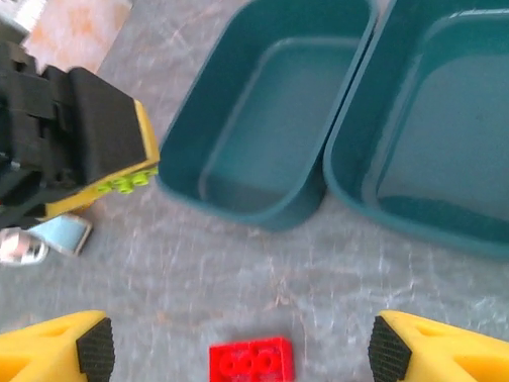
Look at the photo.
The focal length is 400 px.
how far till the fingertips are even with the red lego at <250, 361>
141 millimeters.

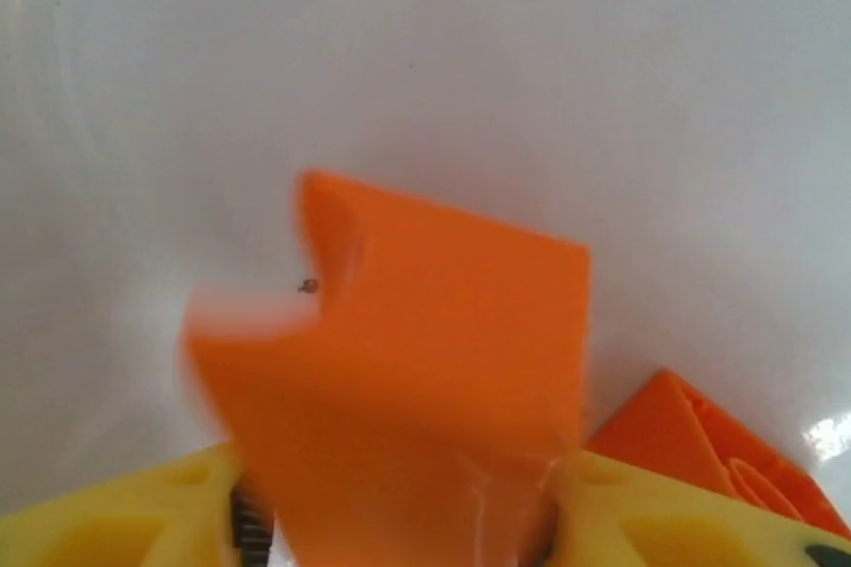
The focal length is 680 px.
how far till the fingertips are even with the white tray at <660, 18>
25 millimeters.

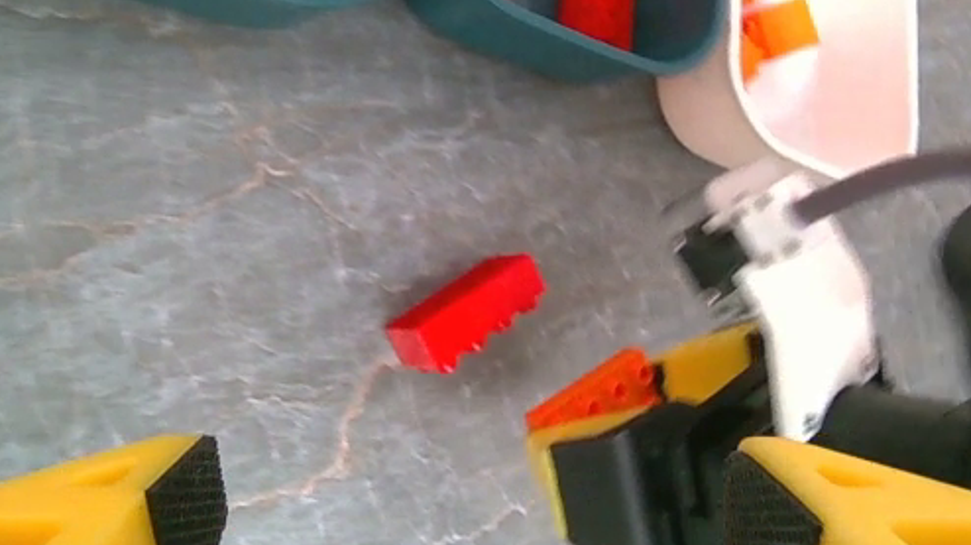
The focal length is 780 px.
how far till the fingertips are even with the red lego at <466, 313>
192 millimeters.

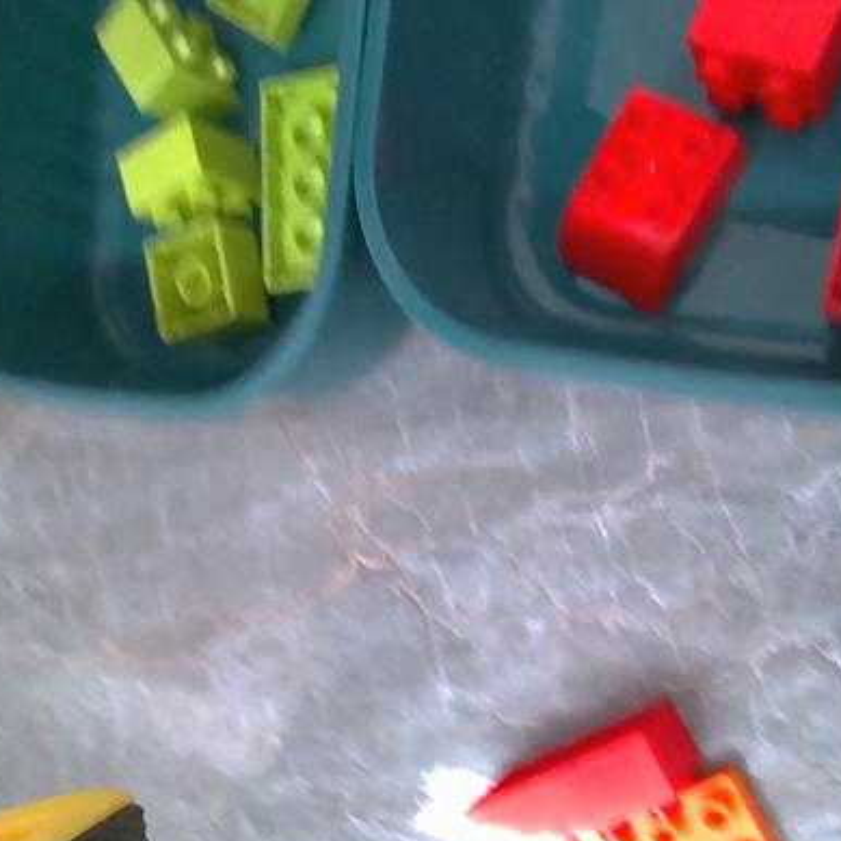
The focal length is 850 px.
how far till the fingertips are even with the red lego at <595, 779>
100 millimeters.

